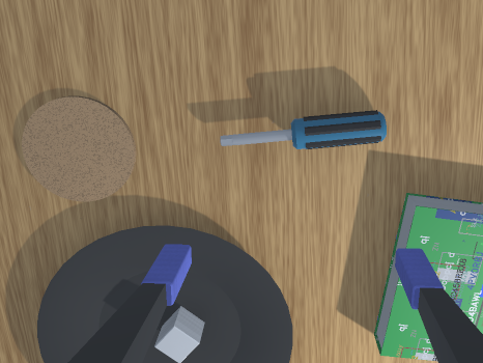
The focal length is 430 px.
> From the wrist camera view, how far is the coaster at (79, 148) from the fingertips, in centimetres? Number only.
26.6
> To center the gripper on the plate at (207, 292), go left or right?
left
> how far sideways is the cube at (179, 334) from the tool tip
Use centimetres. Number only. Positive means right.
-9.8
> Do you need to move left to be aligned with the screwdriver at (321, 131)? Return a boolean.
False
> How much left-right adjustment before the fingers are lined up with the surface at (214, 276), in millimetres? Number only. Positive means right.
-72
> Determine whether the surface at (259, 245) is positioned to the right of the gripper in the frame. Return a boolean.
False
